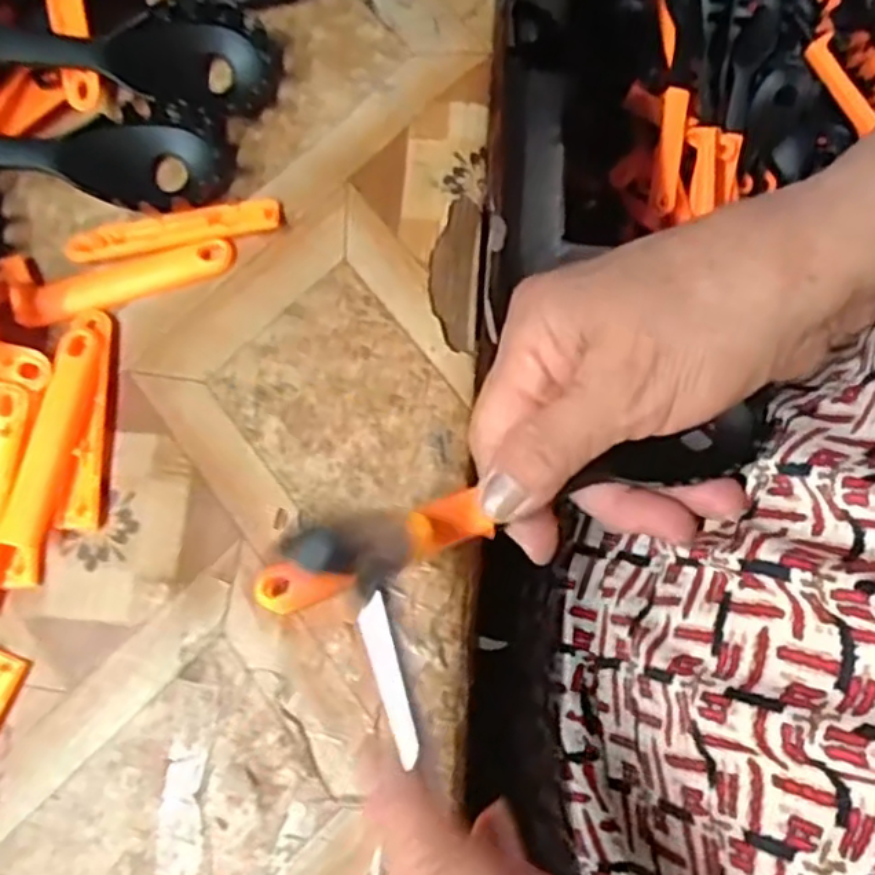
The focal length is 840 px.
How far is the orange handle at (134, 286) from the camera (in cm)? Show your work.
Opposite edges: (9, 306), (234, 262)
Physical span ≈ 8.0 cm
Apparent span = √((234 − 9)² + (306 − 262)²) = 229 px
Distance from the camera = focal length × physical span / apparent span = 840 × 8.0 / 229 = 29.3 cm
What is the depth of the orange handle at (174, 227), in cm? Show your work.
Opposite edges: (64, 249), (282, 210)
Physical span ≈ 7.8 cm
Apparent span = √((282 − 64)² + (249 − 210)²) = 221 px
Distance from the camera = focal length × physical span / apparent span = 840 × 7.8 / 221 = 29.6 cm
